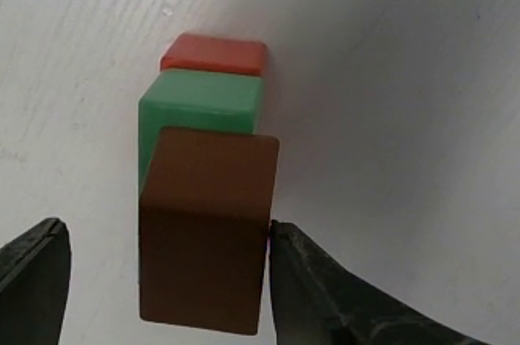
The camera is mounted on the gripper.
How far away from the fingertips is the dark brown block at (209, 182)?
0.7 inches.
